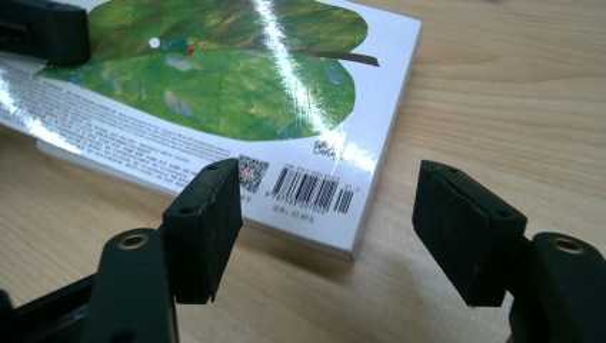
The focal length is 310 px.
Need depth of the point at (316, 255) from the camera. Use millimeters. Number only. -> 123
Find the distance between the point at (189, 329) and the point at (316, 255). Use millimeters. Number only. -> 54
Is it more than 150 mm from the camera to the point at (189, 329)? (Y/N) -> N
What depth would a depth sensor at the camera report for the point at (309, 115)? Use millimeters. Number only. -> 139
